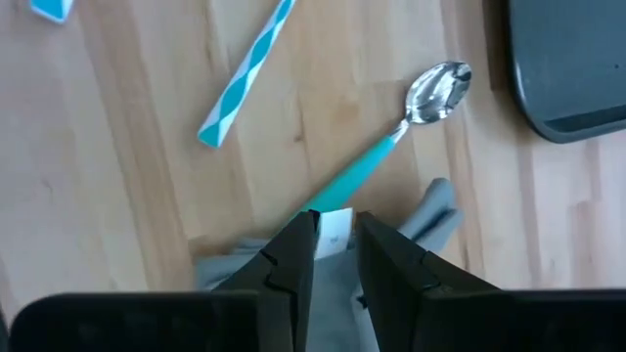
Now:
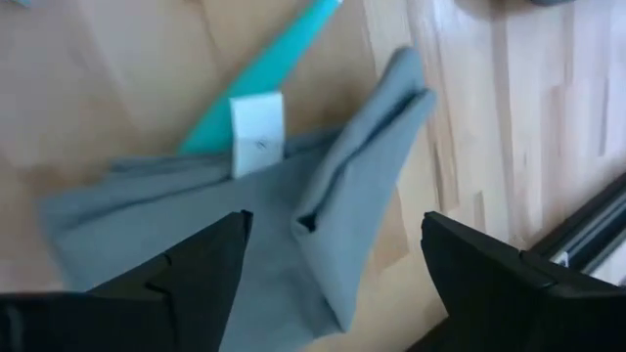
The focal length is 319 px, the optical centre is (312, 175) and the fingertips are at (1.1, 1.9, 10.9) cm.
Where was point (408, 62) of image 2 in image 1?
[443, 190]
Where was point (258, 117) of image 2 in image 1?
[335, 223]
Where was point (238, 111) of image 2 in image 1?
[324, 220]
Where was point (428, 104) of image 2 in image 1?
[457, 220]
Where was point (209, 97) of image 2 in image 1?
[302, 200]
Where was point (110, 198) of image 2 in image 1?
[236, 264]
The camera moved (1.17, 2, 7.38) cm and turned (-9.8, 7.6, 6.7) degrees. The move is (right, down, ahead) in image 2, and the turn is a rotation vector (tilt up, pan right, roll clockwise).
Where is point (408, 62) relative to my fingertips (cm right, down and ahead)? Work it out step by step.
In image 1: (443, 190)
Lens distortion: small
With the camera's turn undone = (443, 190) rotated by (9.8, -7.6, -6.7) degrees = (395, 123)
Parallax in y = 123 − 62 = 61 px
Pixels from centre = 123 − 175 = -52 px
Depth = (focal length × move down − pixels from centre × move ahead) ÷ parallax = (319 × 2 − (-52) × 7.38) ÷ 61 = (638 − (-383.76)) ÷ 61 = 1021.76 ÷ 61 = 16.8 cm
Right of the camera = (x − centre x) × depth ÷ focal length = (408 − 312) × 16.8 ÷ 319 = 5.1 cm
Down from the camera = (y − centre y) × depth ÷ focal length = (62 − 175) × 16.8 ÷ 319 = -6.0 cm
Offset = (right, down, depth) − fingertips = (5.1, -6.0, 16.8) − (1.1, 1.9, 10.9) = (4.0, -7.9, 5.9) cm
If I closed now, would that point be between the fingertips? no
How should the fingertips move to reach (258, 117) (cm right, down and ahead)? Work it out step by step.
In image 1: (335, 223)
Lens distortion: small
With the camera's turn undone = (335, 223) rotated by (9.8, -7.6, -6.7) degrees = (295, 168)
Parallax in y = 168 − 117 = 51 px
Pixels from centre = 168 − 175 = -7 px
Depth = (focal length × move down − pixels from centre × move ahead) ÷ parallax = (319 × 2 − (-7) × 7.38) ÷ 51 = (638 − (-51.66)) ÷ 51 = 689.66 ÷ 51 = 13.5 cm
Right of the camera = (x − centre x) × depth ÷ focal length = (258 − 312) × 13.5 ÷ 319 = -2.3 cm
Down from the camera = (y − centre y) × depth ÷ focal length = (117 − 175) × 13.5 ÷ 319 = -2.5 cm
Offset = (right, down, depth) − fingertips = (-2.3, -2.5, 13.5) − (1.1, 1.9, 10.9) = (-3.4, -4.4, 2.6) cm
If I closed now, would that point be between the fingertips? no
